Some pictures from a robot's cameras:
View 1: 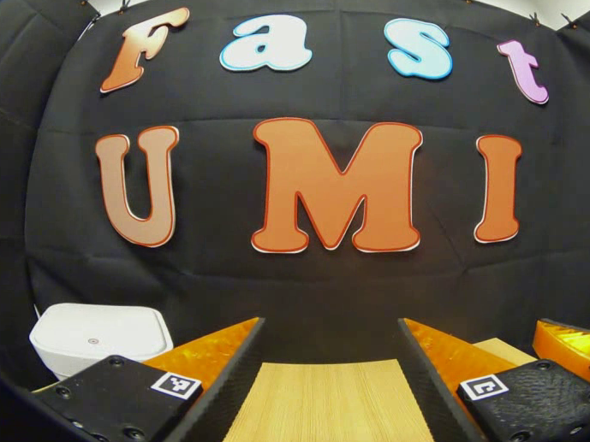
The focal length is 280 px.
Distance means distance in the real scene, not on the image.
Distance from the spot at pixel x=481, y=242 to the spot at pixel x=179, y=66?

90.3 centimeters.

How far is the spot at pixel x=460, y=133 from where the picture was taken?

50.9 centimeters.

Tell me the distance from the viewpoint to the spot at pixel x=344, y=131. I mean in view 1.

54.5 centimeters.

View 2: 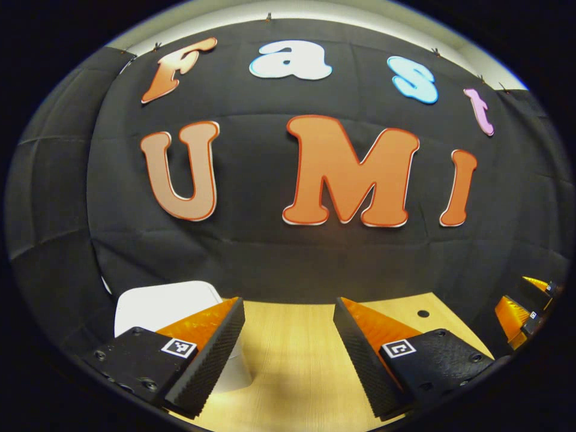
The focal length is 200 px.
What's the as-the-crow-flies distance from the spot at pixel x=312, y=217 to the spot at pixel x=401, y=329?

41.4 centimeters.

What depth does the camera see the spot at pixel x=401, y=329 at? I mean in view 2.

8.2 centimeters.

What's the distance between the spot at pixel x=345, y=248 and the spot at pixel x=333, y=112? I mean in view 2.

41.6 centimeters.

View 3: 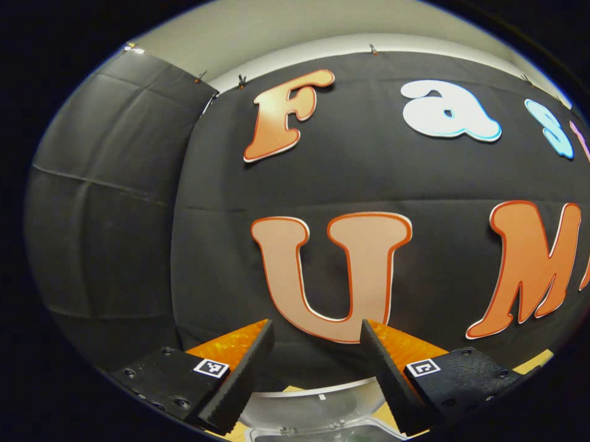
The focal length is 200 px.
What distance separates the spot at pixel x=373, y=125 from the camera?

33.6 centimeters.

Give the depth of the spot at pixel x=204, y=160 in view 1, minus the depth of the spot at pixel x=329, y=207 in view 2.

10.1 centimeters.

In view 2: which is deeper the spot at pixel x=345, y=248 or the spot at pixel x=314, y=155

The spot at pixel x=345, y=248.

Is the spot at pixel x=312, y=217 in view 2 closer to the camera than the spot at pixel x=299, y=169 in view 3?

No.

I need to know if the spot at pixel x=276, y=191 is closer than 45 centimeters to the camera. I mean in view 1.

No.

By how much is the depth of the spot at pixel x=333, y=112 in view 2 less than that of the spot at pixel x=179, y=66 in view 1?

15.6 centimeters.

